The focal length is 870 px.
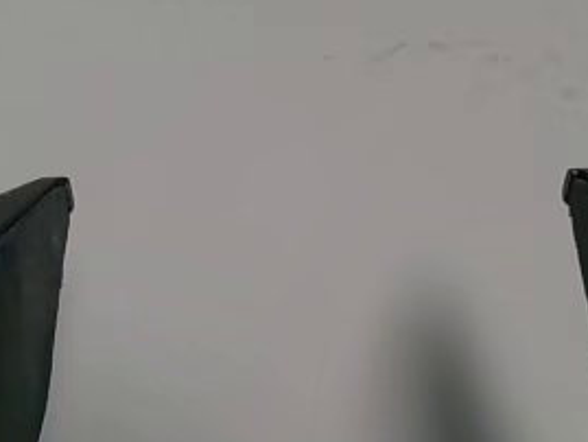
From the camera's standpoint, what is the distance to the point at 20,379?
4.04 inches

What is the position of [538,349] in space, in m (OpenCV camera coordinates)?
(0.050, 0.026, 0.181)

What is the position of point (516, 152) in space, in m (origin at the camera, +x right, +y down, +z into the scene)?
(0.055, -0.017, 0.215)

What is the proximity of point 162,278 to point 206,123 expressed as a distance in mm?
46

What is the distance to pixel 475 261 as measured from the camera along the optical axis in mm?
193

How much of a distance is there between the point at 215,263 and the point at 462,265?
2.13 inches

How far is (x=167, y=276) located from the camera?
0.18 m

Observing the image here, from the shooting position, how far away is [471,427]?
168 mm

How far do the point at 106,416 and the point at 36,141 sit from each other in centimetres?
7.1

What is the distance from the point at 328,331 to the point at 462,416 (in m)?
0.03

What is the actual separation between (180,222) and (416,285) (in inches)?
2.08

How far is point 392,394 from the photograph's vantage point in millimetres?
171

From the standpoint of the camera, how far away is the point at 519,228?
0.656 ft

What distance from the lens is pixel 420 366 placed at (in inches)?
6.91

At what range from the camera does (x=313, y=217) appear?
195 millimetres

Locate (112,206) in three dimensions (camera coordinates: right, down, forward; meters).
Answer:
(-0.040, -0.003, 0.189)

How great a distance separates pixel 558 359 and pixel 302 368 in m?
0.05

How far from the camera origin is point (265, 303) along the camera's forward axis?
0.18m
